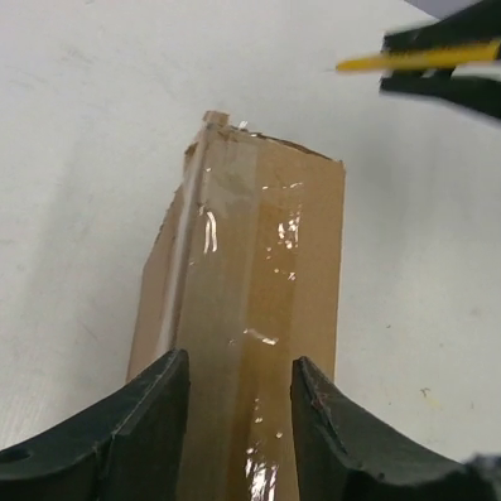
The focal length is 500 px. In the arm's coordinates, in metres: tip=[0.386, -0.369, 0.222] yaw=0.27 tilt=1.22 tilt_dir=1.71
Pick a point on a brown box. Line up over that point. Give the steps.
Brown box: at (241, 271)
Spot straight below the gripper: (223, 375)
Offset right in the picture ≈ 0.005 m
Offset up in the picture ≈ 0.037 m
Picture right, in the arm's axes = (cos(yaw), sin(yaw)) = (cos(0.27), sin(0.27)) = (0.964, 0.267)
Picture up, in the arm's axes = (-sin(yaw), cos(yaw)) = (-0.267, 0.964)
Move = offset right · picture right + offset up · picture up = 0.005 · (0.964, 0.267) + 0.037 · (-0.267, 0.964) = (-0.005, 0.037) m
Target = tip + move = (0.386, -0.369) + (-0.005, 0.037) = (0.381, -0.332) m
Distance to move = √((-0.005)² + 0.037²) = 0.037 m
Already lined up (within 0.02 m)? 0.037 ≥ 0.02, so no
